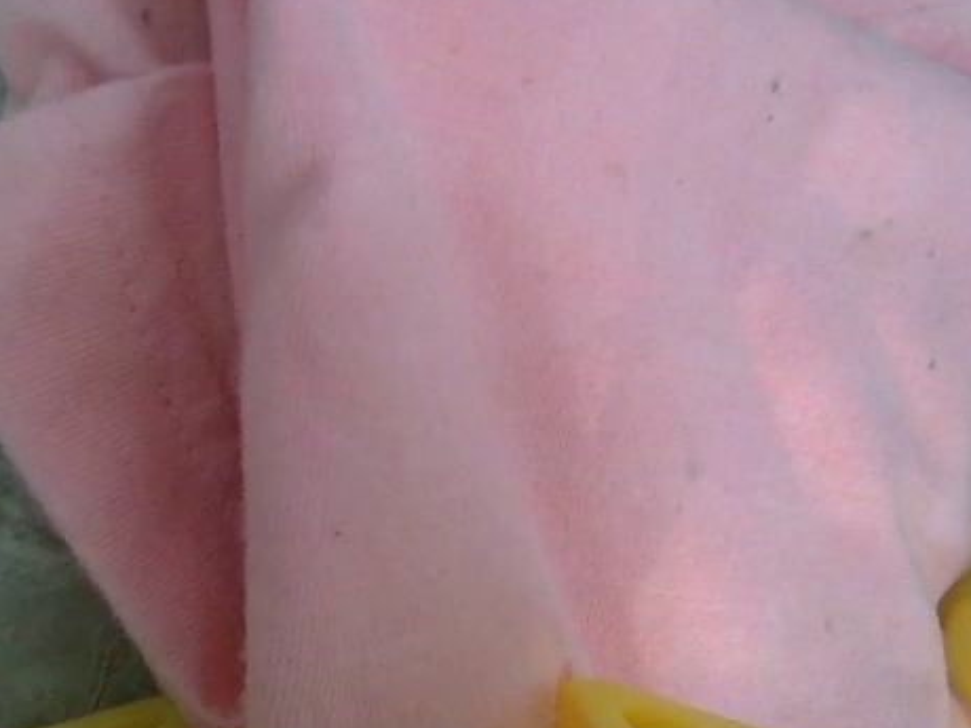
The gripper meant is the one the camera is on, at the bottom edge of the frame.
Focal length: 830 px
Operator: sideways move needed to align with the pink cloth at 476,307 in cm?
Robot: 0.9cm right.
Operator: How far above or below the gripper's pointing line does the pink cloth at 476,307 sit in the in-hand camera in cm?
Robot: 4.4cm up.
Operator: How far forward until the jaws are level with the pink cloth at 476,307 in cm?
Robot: 1.6cm.
